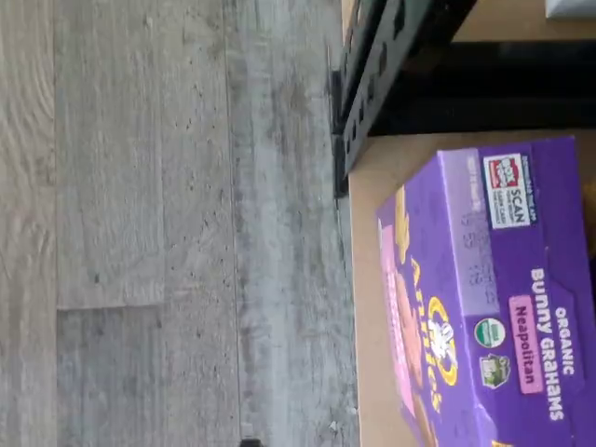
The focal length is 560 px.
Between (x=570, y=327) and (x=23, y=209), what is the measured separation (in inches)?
16.51

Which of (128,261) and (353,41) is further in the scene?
(128,261)

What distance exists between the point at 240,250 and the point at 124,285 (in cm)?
9.7

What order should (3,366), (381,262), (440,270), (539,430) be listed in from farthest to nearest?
(3,366), (381,262), (440,270), (539,430)

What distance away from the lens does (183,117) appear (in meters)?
0.471

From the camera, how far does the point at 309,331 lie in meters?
0.458

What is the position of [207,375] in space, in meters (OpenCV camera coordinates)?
(-0.079, 0.113, 0.450)

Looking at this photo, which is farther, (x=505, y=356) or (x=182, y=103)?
(x=182, y=103)

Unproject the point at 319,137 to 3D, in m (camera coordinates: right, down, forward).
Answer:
(0.012, -0.082, 0.475)

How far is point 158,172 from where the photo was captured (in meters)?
0.465

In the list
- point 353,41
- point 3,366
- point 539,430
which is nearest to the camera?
point 539,430

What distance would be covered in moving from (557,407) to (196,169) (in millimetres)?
349

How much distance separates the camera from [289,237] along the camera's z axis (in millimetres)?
465

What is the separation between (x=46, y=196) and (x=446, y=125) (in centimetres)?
31.9

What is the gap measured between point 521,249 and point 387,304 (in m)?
0.176

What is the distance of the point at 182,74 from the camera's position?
475 mm

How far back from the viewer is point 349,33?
35.4 centimetres

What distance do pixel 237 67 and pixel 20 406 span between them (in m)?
0.323

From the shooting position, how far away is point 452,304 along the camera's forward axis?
0.652 feet

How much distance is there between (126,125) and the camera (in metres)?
0.468

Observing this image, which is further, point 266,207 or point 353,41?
point 266,207

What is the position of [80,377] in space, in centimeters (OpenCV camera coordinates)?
(-17.8, 11.3, 44.5)

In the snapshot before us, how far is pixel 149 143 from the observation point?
1.534ft
